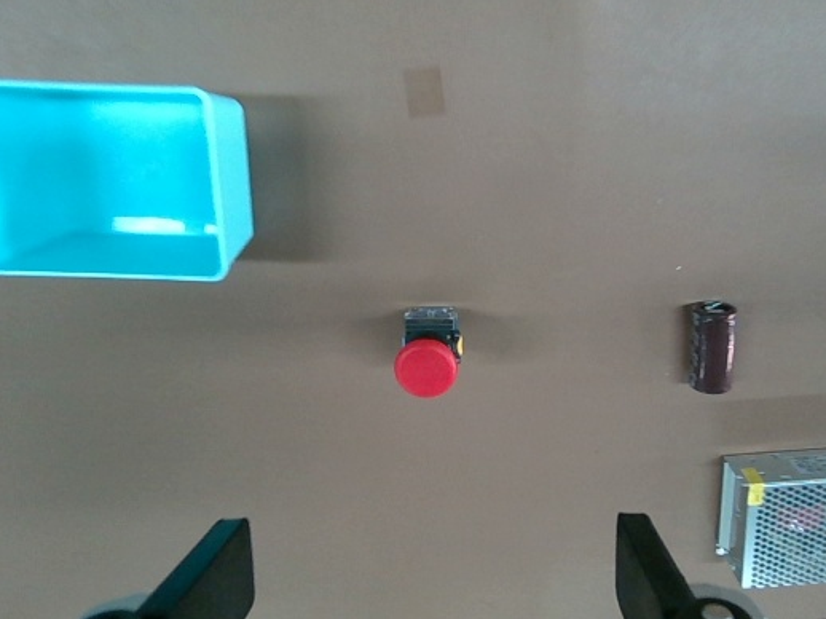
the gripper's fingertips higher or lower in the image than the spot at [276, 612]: higher
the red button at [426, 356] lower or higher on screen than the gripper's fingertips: higher
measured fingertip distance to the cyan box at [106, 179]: 14.8 in
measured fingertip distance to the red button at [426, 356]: 8.8 in
